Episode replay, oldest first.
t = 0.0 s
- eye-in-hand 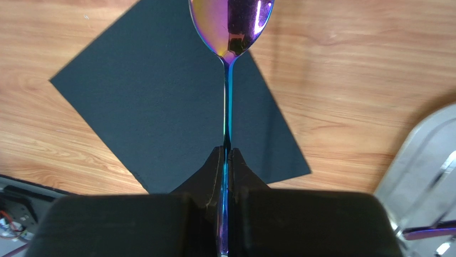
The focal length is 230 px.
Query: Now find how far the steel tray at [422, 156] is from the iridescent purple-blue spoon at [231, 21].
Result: approx. 18.1 centimetres
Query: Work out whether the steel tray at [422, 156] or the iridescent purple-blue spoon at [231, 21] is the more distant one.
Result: the steel tray
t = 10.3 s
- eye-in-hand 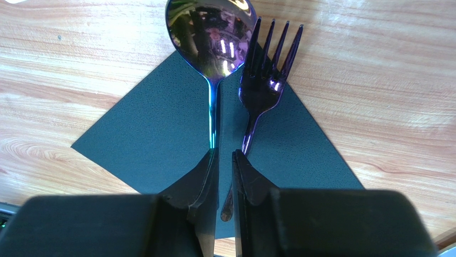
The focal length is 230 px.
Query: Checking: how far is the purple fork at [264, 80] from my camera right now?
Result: approx. 12.1 centimetres
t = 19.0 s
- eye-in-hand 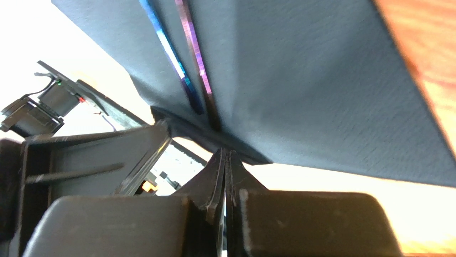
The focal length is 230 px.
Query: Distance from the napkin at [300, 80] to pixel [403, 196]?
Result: approx. 8.2 centimetres
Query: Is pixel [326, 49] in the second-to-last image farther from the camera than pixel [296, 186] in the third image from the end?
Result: no
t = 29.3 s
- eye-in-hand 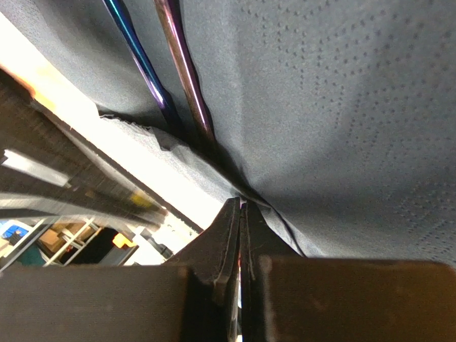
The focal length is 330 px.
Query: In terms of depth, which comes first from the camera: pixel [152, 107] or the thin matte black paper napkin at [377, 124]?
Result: the thin matte black paper napkin at [377, 124]
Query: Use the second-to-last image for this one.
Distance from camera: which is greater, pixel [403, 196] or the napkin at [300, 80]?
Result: pixel [403, 196]
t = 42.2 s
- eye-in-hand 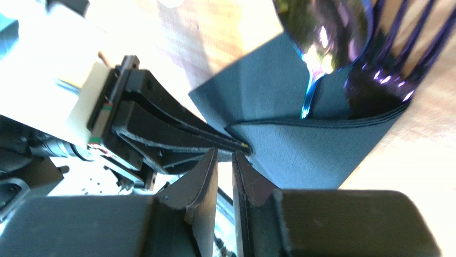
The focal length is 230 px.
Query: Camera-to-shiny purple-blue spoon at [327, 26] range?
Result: approx. 9.1 centimetres
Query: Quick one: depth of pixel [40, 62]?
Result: approx. 9.8 centimetres
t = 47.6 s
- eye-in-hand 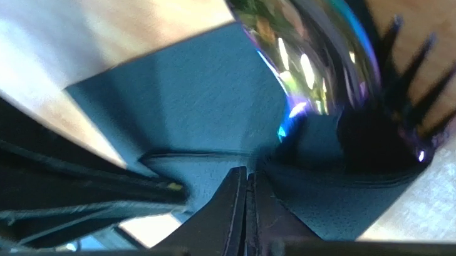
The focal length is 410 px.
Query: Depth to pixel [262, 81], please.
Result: approx. 11.9 centimetres
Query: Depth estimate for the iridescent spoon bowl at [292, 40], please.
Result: approx. 9.7 centimetres
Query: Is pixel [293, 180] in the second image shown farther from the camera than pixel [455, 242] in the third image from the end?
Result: yes
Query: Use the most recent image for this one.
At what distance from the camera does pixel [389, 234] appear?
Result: approx. 13.0 centimetres
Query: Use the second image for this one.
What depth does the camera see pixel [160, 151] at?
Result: approx. 19.1 centimetres
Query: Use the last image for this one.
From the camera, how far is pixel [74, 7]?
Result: approx. 16.4 centimetres
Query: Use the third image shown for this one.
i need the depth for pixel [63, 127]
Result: approx. 52.8 centimetres
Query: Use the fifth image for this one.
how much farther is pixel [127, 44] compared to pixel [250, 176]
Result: approx. 22.1 centimetres
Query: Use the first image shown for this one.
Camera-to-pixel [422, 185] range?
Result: approx. 19.2 centimetres
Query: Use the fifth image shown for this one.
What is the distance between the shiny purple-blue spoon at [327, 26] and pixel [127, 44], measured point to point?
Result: approx. 29.6 centimetres
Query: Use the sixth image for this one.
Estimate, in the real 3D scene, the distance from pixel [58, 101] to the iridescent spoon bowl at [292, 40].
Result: approx. 20.7 centimetres
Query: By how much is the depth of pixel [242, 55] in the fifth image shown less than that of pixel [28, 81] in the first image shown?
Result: 10.1 centimetres
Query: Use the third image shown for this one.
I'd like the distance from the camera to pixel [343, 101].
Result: approx. 8.6 centimetres
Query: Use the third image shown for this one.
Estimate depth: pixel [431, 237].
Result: approx. 12.8 centimetres
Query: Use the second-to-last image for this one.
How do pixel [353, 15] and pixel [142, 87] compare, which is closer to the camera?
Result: pixel [353, 15]
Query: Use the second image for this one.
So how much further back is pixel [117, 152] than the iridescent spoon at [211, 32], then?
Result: approx. 10.2 centimetres
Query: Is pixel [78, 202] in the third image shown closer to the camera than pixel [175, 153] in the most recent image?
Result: yes
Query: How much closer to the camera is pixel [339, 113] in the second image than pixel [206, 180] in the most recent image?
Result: 5.8 centimetres
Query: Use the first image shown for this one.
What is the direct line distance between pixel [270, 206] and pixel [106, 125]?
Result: approx. 26.1 centimetres
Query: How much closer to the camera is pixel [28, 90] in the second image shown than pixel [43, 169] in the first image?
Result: 15.9 centimetres
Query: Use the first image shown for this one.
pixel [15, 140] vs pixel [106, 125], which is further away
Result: pixel [15, 140]
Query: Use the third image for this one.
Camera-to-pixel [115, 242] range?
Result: approx. 3.0 centimetres
